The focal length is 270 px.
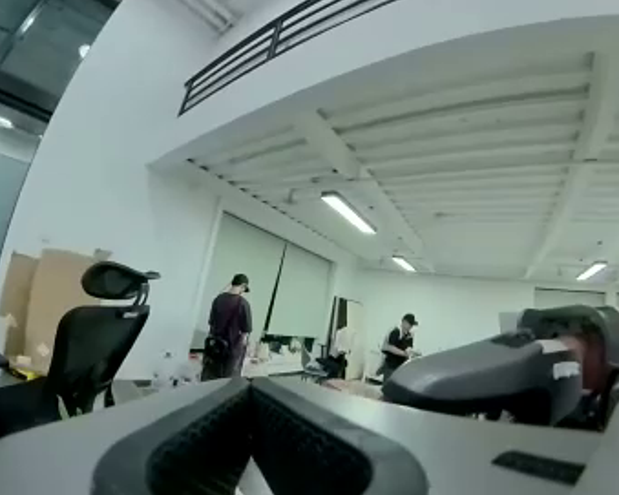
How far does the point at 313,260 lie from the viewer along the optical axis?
229.42 inches

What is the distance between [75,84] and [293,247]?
4311 mm

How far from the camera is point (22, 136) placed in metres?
1.822

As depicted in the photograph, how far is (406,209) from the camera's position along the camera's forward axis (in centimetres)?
362.0

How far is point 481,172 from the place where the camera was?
2482 mm

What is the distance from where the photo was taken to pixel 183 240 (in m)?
3.249

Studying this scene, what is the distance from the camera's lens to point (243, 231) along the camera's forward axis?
4.254 metres

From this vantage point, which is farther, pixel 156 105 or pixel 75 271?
pixel 156 105

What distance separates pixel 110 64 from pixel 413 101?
10.575 feet

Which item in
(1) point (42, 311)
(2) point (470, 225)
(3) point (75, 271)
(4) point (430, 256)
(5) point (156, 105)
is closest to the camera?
(1) point (42, 311)

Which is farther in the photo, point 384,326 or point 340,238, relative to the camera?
point 384,326

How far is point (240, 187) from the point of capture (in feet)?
12.729

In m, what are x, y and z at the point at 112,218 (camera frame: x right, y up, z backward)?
(-2.121, 0.325, -2.490)

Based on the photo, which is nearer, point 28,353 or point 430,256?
point 28,353

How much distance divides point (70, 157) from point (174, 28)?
2.393 meters

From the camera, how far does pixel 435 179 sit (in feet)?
9.166

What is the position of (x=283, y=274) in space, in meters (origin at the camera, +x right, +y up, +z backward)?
(-0.468, -0.515, -5.133)

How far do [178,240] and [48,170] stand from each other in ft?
5.596

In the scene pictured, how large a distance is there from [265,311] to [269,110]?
3.648 m

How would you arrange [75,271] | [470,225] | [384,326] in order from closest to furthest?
[75,271] → [470,225] → [384,326]

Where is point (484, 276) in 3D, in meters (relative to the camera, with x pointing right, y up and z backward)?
(3.790, -0.617, -5.691)

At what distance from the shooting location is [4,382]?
1.238 metres

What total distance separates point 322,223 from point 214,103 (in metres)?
3.080
